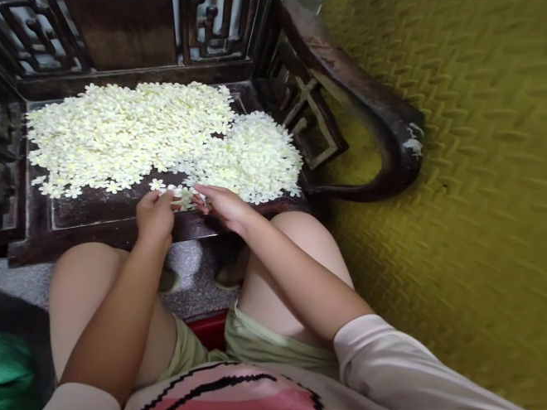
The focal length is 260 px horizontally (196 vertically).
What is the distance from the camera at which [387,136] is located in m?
0.356

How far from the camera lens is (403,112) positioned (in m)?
0.363

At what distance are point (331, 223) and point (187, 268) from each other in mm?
457

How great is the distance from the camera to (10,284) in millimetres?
607

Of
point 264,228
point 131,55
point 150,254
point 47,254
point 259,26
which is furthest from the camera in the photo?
point 259,26

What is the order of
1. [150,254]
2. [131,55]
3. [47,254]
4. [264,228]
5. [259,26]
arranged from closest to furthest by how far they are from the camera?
[150,254], [264,228], [47,254], [131,55], [259,26]

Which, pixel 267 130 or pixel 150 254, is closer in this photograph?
pixel 150 254

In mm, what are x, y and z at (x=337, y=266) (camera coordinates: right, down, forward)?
(85, 117, 423)

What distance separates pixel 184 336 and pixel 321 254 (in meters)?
0.253

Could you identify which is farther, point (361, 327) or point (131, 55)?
point (131, 55)

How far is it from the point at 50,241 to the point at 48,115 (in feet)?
1.153

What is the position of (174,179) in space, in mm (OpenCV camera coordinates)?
(-205, -69, 510)

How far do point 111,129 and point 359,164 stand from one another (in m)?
0.454

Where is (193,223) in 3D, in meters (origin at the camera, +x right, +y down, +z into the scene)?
(-0.154, 0.049, 0.491)

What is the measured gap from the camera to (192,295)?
2.493 feet

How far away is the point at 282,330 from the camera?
1.213 ft

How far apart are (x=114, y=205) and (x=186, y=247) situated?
37.6 cm

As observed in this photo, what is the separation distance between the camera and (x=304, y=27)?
431 millimetres

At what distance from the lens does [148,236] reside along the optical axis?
0.960 feet

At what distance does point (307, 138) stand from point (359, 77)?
150 mm

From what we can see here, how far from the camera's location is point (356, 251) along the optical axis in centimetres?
54.9

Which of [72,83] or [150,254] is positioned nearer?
[150,254]

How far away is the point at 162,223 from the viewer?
0.308 metres
